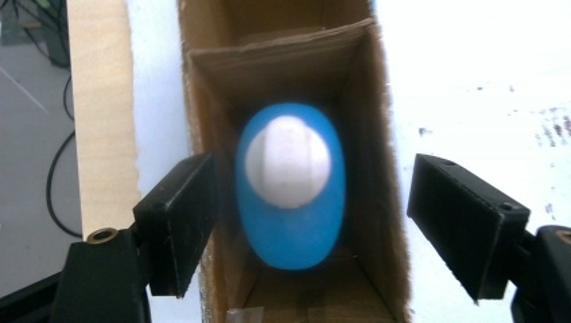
The camera sees the white cap at pixel (287, 159) at a depth of 10.9 cm.
In reality, the white cap at pixel (287, 159) is 3.2 cm wide.
The distance of the blue bottle at pixel (291, 191) from the white cap at pixel (287, 159) is about 1.2 cm.
